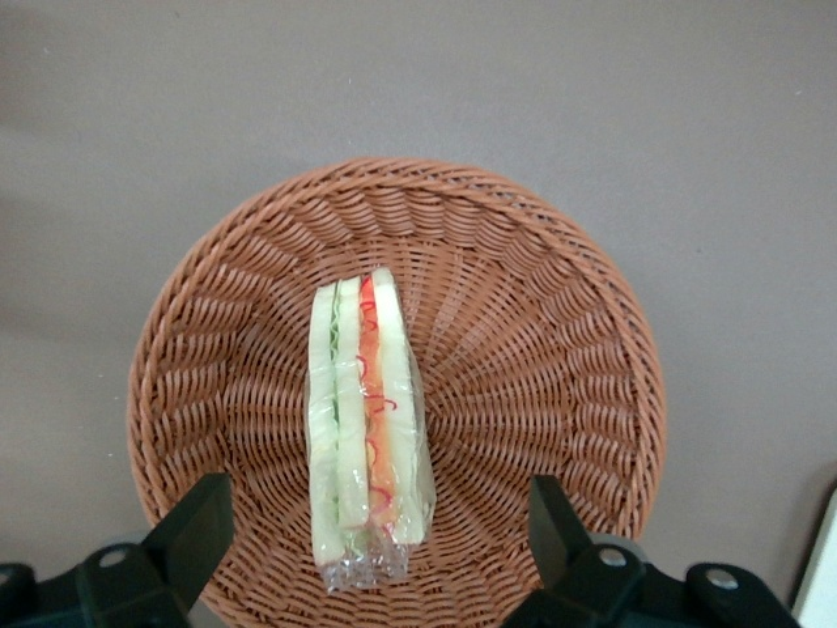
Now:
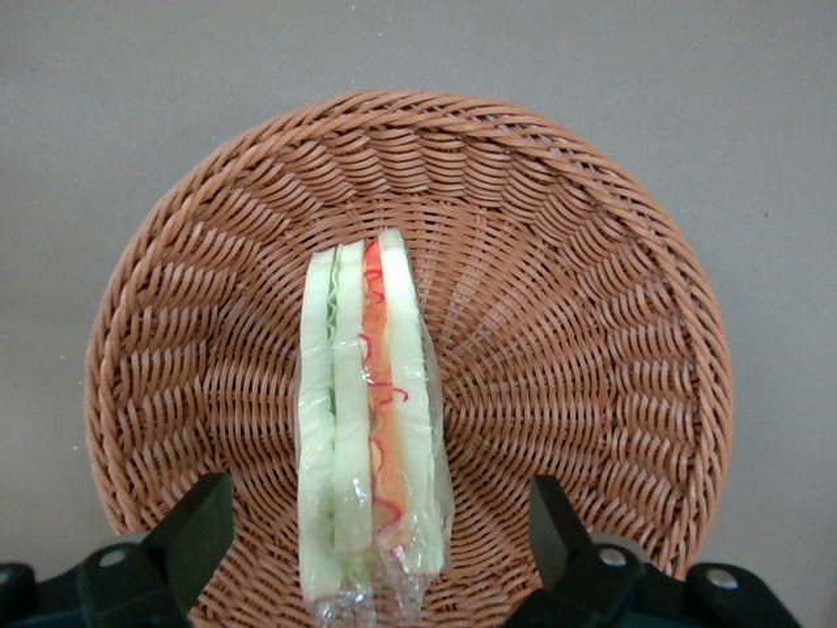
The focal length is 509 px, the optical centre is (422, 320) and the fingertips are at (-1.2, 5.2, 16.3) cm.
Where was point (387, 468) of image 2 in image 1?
[380, 462]
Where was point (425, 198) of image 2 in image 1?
[411, 239]
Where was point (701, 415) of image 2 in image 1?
[640, 420]
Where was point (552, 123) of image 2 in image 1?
[513, 184]
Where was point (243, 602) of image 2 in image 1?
[258, 585]
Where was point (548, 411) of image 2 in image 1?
[517, 418]
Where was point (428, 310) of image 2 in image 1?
[414, 334]
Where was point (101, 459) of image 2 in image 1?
[140, 462]
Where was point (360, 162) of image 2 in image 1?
[356, 213]
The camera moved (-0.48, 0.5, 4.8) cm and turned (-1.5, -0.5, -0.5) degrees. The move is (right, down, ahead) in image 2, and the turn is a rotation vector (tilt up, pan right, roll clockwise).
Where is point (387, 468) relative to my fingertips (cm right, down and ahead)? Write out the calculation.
Match in image 1: (380, 462)
Lens distortion: small
Without the rotation = (380, 462) rotated by (1.5, 0.5, 0.5) degrees = (384, 447)
Shift in y = 447 − 468 = -21 px
Pixels from centre = 447 − 320 = 127 px
Depth = (focal length × move down − pixels from centre × move ahead) ÷ shift = (509 × 0.5 − 127 × 4.8) ÷ (-21) = (254.5 − 609.6) ÷ (-21) = -355.1 ÷ (-21) = 16.9 cm
Right of the camera = (x − centre x) × depth ÷ focal length = (387 − 422) × 16.9 ÷ 509 = -1.2 cm
Down from the camera = (y − centre y) × depth ÷ focal length = (468 − 320) × 16.9 ÷ 509 = 4.9 cm
Offset = (right, down, depth) − fingertips = (-1.2, 4.9, 16.9) − (-1.2, 5.2, 16.3) = (0.0, -0.3, 0.6) cm
Would closing now pinch that exact spot? maybe
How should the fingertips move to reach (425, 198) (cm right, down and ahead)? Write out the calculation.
Match in image 1: (411, 239)
Lens distortion: small
Without the rotation = (411, 239) rotated by (1.5, 0.5, 0.5) degrees = (416, 225)
Shift in y = 225 − 198 = 27 px
Pixels from centre = 225 − 320 = -95 px
Depth = (focal length × move down − pixels from centre × move ahead) ÷ shift = (509 × 0.5 − (-95) × 4.8) ÷ 27 = (254.5 − (-456)) ÷ 27 = 710.5 ÷ 27 = 26.3 cm
Right of the camera = (x − centre x) × depth ÷ focal length = (425 − 422) × 26.3 ÷ 509 = 0.2 cm
Down from the camera = (y − centre y) × depth ÷ focal length = (198 − 320) × 26.3 ÷ 509 = -6.3 cm
Offset = (right, down, depth) − fingertips = (0.2, -6.3, 26.3) − (-1.2, 5.2, 16.3) = (1.4, -11.5, 10.0) cm
Would closing now pinch that exact spot? no
